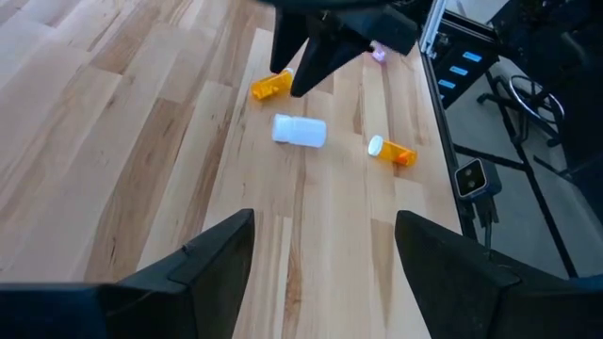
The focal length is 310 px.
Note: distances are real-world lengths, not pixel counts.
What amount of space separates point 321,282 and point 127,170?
22.1 cm

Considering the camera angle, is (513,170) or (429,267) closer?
(429,267)

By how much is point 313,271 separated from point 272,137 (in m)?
0.163

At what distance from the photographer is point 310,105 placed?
0.427 meters

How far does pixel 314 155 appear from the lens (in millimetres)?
382

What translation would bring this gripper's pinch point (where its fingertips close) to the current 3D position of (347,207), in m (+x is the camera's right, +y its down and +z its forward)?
(0.041, 0.023, 0.248)

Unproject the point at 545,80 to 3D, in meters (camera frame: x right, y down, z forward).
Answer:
(1.814, -0.688, 2.266)

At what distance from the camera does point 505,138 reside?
82.70 inches

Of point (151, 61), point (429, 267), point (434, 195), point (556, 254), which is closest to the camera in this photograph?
point (429, 267)

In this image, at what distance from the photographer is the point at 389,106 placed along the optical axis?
0.482 meters

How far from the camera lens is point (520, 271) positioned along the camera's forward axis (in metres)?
0.064

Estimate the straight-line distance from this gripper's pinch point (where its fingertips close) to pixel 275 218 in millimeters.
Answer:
218

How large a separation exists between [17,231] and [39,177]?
50 mm

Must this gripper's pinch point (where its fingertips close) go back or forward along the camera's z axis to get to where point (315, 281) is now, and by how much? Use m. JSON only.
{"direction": "forward", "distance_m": 0.191}

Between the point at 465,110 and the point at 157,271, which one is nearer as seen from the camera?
the point at 157,271

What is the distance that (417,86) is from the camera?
0.538 m

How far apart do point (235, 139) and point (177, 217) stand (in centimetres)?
11.3

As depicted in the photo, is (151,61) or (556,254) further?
(556,254)

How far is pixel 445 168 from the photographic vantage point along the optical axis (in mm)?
448

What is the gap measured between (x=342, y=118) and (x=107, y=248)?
12.49 inches

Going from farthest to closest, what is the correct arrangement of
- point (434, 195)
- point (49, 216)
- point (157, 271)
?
point (434, 195)
point (49, 216)
point (157, 271)

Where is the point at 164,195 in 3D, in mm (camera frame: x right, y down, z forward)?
(-136, 23, 297)

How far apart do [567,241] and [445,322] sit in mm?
2259

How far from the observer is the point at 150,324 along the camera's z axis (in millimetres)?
45

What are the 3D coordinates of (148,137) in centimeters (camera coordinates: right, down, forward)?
(-16.5, -3.6, 32.4)

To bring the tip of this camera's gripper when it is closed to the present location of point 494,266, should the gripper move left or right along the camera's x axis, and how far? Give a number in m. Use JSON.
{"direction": "right", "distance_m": 0.031}

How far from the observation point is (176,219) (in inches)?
11.36
